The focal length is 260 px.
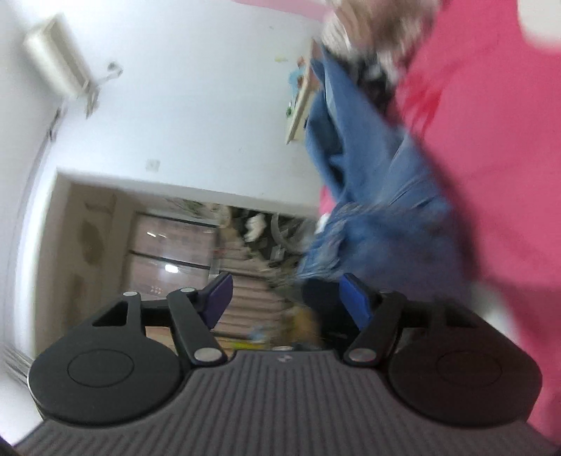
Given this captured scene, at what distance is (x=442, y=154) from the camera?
9.74 inches

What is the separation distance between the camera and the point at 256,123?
1.809 metres

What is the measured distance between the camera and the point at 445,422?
0.033 meters

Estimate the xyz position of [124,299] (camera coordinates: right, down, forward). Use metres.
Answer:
(-0.059, 0.026, 0.080)

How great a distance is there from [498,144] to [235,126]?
1837mm

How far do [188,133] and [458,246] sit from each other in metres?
1.903

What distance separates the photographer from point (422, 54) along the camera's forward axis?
0.932 ft

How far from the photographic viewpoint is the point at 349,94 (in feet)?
1.380

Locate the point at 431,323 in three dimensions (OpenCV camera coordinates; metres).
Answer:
(0.046, 0.030, 0.070)

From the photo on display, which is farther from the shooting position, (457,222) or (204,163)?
(204,163)

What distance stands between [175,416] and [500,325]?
208 millimetres

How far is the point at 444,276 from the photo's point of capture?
18.2 centimetres

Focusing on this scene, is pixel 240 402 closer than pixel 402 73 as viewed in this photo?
Yes

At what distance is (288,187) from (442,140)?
161.4cm

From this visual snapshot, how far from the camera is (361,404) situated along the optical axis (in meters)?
0.043

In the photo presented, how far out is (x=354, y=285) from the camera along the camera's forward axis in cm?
11.3

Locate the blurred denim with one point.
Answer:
(372, 196)

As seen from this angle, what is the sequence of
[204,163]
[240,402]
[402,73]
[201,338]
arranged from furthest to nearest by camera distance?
1. [204,163]
2. [402,73]
3. [201,338]
4. [240,402]
